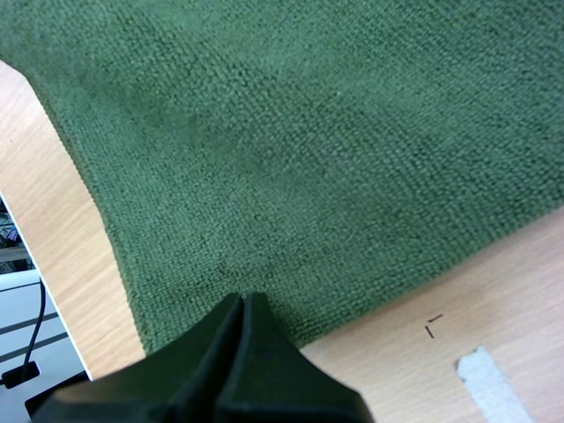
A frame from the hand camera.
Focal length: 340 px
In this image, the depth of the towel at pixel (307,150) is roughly 110 millimetres.
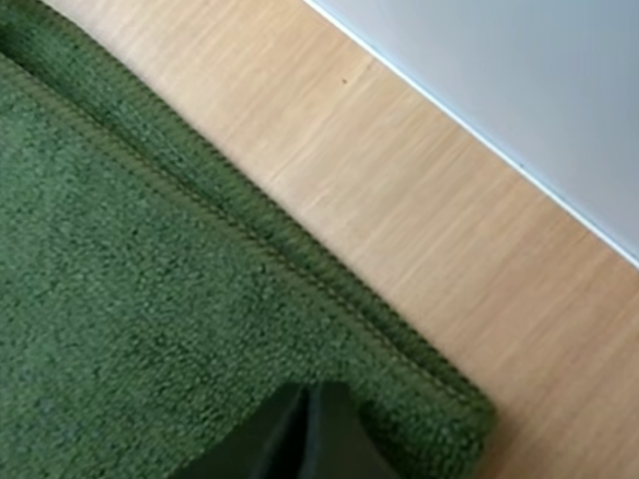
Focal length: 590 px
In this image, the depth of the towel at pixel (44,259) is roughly 145 millimetres.
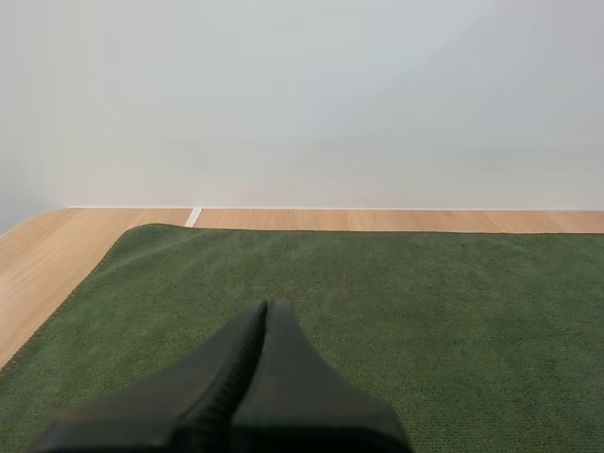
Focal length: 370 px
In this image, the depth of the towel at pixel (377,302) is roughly 330 millimetres.
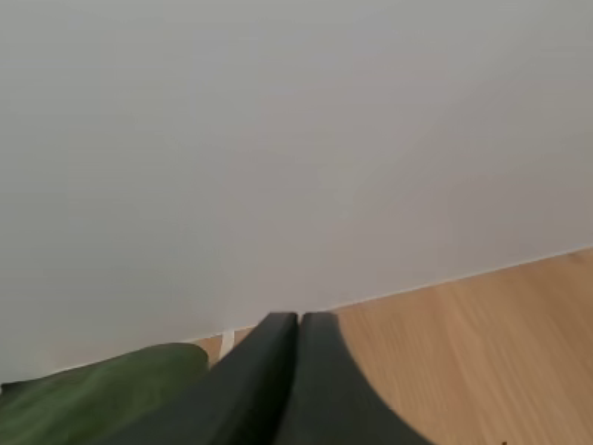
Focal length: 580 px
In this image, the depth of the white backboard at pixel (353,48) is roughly 440 millimetres.
